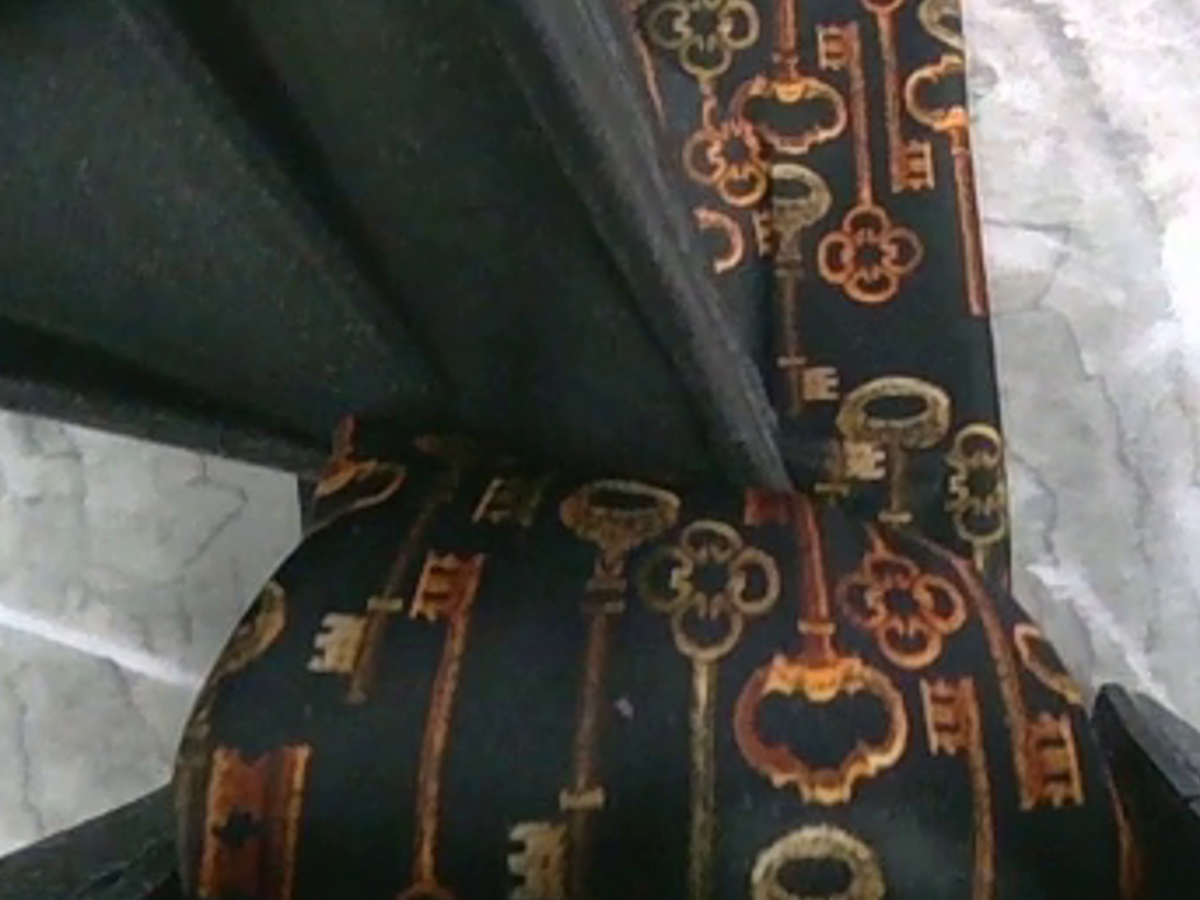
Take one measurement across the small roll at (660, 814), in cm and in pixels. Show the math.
Physical size ≈ 6.8 cm
Edge pixels: (176, 787), (1133, 841)
Size in the image = √((1133 − 176)² + (841 − 787)²) = 959 px
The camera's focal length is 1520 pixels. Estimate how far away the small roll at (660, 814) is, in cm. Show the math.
Distance from the camera = focal length × physical size / size in the image = 1520 × 6.8 / 959 = 10.8 cm
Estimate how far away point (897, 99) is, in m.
0.164
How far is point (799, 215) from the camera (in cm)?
16.0
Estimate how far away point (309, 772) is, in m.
0.104
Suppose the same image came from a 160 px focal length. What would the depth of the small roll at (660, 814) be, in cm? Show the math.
Distance from the camera = focal length × physical size / size in the image = 160 × 6.8 / 959 = 1.1 cm
